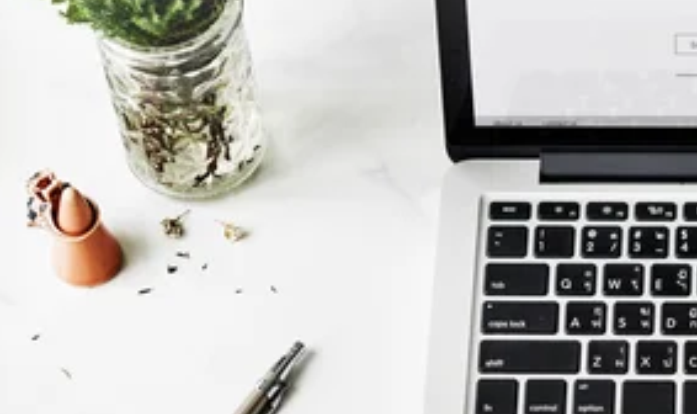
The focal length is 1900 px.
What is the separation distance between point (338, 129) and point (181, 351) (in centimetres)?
17

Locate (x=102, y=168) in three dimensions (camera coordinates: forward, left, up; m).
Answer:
(1.11, 0.14, 0.02)

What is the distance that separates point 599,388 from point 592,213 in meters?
0.10

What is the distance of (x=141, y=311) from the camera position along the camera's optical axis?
1038mm

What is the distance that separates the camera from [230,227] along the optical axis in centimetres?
106

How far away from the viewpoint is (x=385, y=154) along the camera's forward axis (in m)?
1.09

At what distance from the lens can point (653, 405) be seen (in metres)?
0.94

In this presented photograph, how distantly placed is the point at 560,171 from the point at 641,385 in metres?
0.13

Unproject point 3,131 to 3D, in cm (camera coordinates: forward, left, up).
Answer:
(113, 20, 4)

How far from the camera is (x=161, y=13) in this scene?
980 mm

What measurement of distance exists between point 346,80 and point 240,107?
0.09 meters

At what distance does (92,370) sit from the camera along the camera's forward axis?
1.02m

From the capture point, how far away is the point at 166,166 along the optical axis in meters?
1.07

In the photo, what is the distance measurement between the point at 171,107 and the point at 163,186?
2.2 inches

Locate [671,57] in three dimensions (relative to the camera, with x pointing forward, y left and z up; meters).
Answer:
(0.97, -0.16, 0.08)

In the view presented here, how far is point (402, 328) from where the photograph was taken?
3.33ft

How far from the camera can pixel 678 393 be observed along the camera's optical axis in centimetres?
94

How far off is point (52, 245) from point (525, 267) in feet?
0.87
